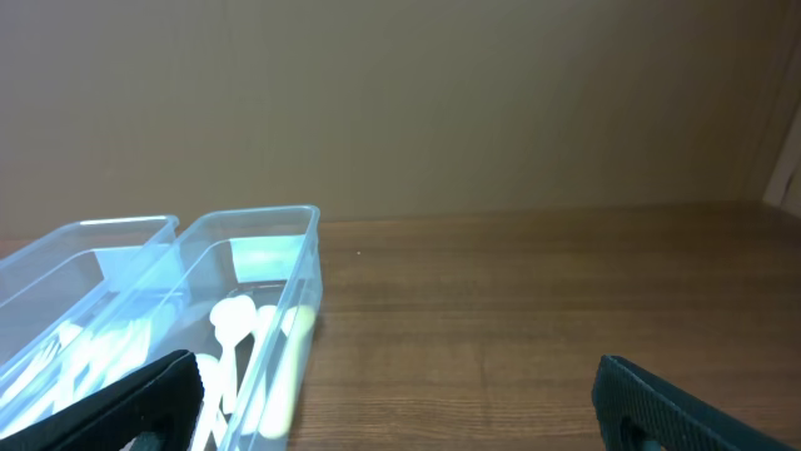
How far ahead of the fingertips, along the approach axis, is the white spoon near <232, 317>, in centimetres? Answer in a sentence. For the fingertips to be even with the white spoon near <232, 317>, the arm must advance 25 cm.
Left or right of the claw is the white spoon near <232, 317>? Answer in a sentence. For alignment with the white spoon near <232, 317>, the direction of travel is left.
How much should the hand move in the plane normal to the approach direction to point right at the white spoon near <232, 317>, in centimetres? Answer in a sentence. The alignment correction needed for the white spoon near <232, 317> in the gripper's own frame is 16 cm to the left and 18 cm down.
